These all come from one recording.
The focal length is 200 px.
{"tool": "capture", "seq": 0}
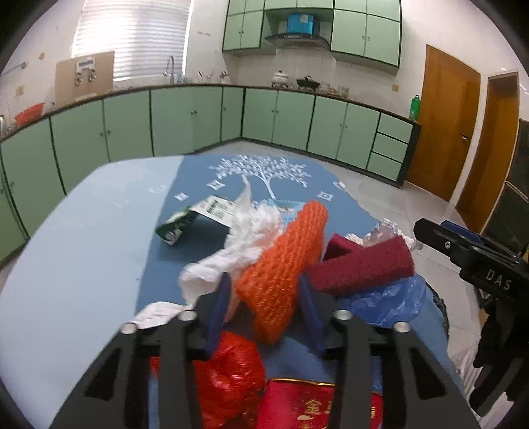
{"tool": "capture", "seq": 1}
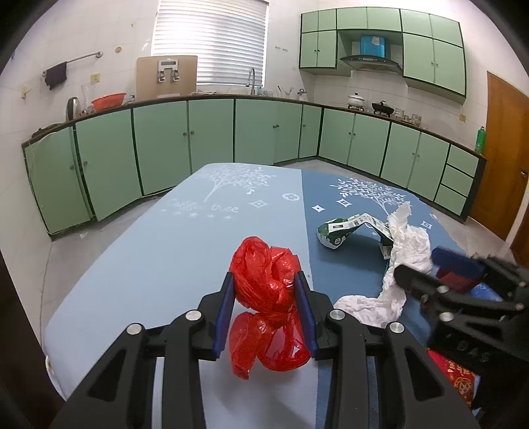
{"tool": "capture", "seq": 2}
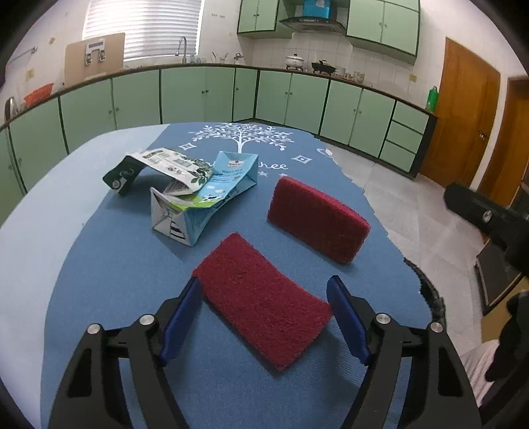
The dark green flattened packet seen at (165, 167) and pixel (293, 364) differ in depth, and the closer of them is pixel (293, 364).
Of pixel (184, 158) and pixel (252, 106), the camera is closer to pixel (184, 158).
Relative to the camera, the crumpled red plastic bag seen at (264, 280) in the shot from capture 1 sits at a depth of 0.3 feet.
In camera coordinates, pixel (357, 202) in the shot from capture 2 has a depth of 0.8 feet.
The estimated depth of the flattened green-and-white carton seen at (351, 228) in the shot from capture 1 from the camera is 0.7 feet.
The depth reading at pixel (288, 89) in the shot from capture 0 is 6.4 feet.
